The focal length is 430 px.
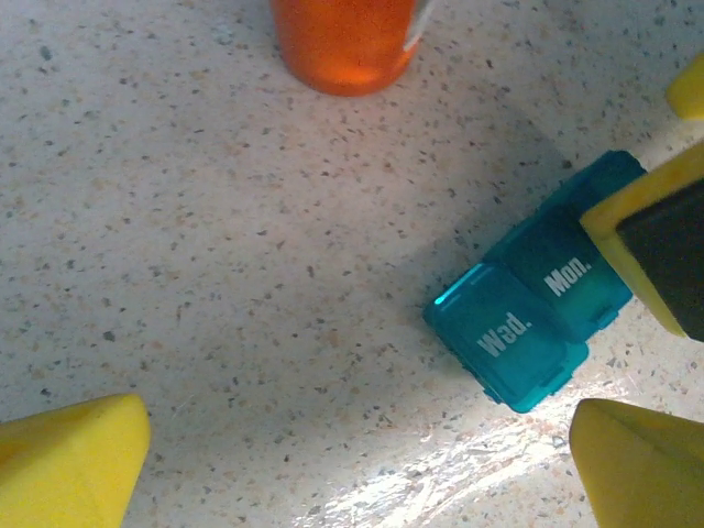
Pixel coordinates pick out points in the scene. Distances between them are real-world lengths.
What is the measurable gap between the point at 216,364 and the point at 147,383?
0.024 metres

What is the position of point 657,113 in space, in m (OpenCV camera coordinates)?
(0.119, -0.058, 0.164)

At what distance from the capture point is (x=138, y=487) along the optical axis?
14.4cm

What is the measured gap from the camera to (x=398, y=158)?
158 millimetres

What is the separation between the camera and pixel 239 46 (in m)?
0.158

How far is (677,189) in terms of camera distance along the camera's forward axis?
8.5cm

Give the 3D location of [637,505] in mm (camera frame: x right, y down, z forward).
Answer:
(49, 41, 72)

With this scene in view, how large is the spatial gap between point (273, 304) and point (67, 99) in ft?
0.346

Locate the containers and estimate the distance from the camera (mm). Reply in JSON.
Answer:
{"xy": [536, 328], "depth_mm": 130}

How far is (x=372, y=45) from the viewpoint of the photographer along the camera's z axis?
0.412ft

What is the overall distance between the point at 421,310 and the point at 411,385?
0.087 feet

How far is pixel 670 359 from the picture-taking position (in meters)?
0.156

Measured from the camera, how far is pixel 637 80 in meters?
0.165

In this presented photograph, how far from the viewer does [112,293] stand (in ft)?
0.488

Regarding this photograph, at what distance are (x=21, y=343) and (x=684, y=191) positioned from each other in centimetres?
19.3
